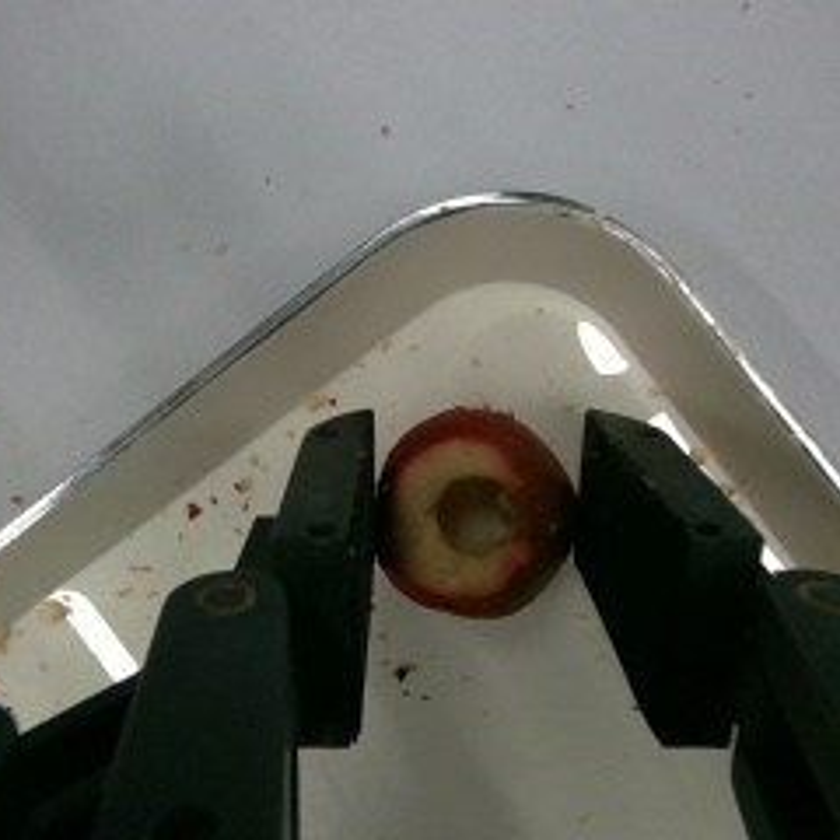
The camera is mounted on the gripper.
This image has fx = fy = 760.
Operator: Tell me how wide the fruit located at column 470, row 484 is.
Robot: About 2.1 cm.
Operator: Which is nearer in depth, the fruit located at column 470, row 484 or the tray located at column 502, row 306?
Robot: The fruit.
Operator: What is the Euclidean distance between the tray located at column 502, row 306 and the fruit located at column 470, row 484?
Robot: About 4.5 cm.
